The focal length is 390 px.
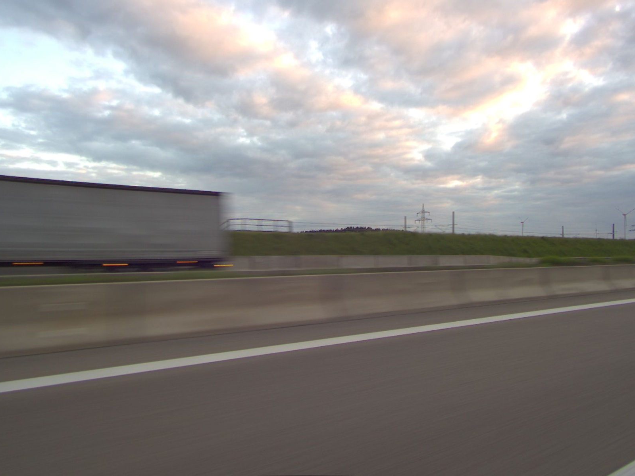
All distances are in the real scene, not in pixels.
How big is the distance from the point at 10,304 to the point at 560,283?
1258cm

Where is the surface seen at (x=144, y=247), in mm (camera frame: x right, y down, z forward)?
(-7346, 388, 16388)

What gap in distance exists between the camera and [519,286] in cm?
1026

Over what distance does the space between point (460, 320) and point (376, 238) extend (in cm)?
3134

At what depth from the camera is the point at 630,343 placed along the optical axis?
228 inches

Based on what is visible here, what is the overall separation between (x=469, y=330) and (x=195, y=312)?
174 inches

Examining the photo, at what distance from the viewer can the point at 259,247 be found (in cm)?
1923

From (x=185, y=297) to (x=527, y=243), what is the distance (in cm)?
5381

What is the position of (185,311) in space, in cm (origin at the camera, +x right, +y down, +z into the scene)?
(-201, 108, 590)

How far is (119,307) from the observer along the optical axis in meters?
5.45

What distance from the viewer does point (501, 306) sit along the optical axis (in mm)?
8768

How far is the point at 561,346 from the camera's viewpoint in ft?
18.3

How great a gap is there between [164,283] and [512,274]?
8.57m

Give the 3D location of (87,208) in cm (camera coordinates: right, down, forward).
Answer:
(-918, -114, 1541)

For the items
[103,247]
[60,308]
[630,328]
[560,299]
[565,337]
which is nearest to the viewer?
[60,308]

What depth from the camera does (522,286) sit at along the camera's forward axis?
33.9 ft

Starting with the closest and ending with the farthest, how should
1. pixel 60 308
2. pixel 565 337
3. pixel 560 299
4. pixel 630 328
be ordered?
1. pixel 60 308
2. pixel 565 337
3. pixel 630 328
4. pixel 560 299

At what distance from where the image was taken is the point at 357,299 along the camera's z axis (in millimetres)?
7514

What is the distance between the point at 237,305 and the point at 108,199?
12.3 meters

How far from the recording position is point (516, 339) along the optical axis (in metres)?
5.88

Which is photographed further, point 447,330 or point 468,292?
point 468,292

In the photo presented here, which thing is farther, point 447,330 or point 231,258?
point 231,258
